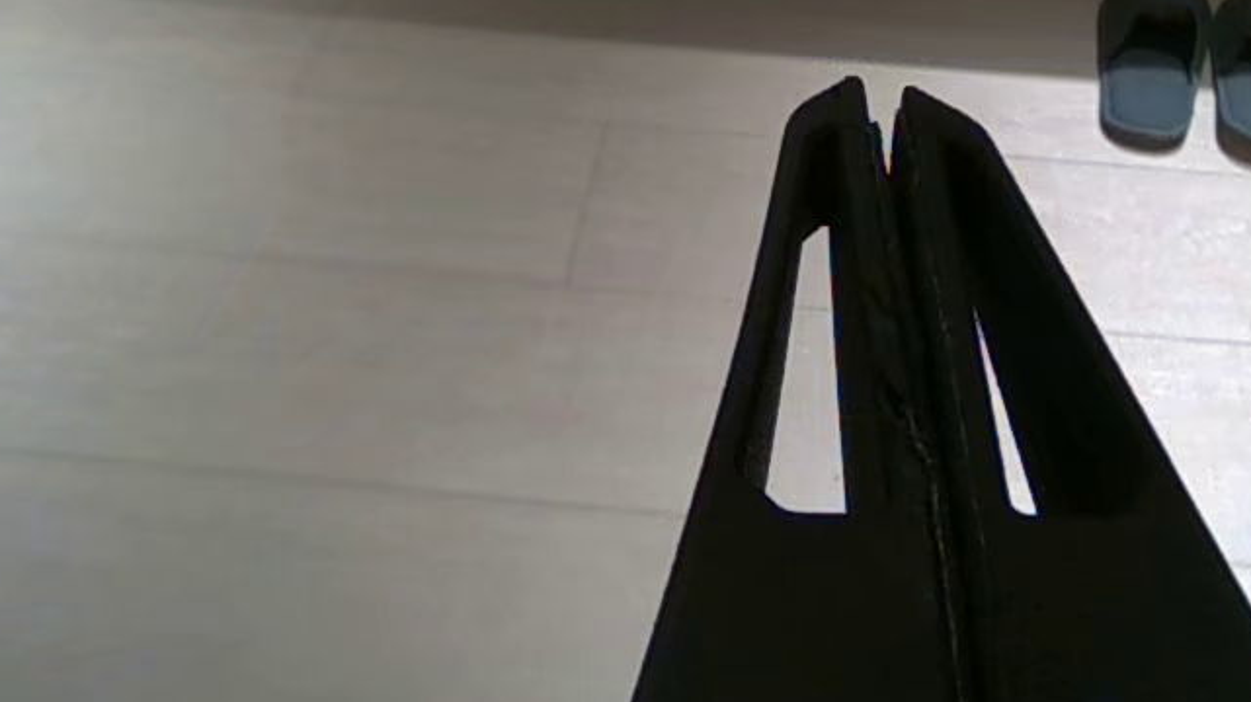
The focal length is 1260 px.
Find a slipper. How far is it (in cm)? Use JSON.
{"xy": [1148, 2], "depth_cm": 123.1}
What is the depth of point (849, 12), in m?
1.278
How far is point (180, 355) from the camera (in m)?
0.926
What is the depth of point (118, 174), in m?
1.058
